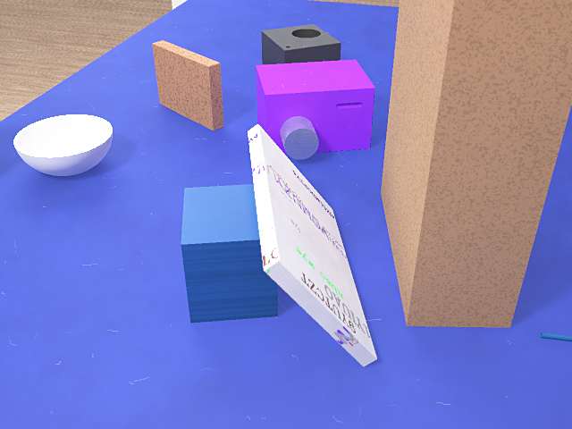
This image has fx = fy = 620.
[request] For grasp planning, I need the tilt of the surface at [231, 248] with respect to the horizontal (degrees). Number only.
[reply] 90
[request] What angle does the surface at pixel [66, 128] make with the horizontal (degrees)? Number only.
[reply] 67
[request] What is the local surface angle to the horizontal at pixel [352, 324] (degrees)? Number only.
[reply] 54
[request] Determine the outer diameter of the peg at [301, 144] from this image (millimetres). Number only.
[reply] 33
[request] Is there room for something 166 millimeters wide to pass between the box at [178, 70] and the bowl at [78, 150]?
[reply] no
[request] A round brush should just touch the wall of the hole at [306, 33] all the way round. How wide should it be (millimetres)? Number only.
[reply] 36
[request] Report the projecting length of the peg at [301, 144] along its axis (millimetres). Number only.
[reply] 26
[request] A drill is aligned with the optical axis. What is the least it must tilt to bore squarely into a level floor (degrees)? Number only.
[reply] 56
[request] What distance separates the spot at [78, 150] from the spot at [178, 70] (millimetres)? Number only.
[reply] 136
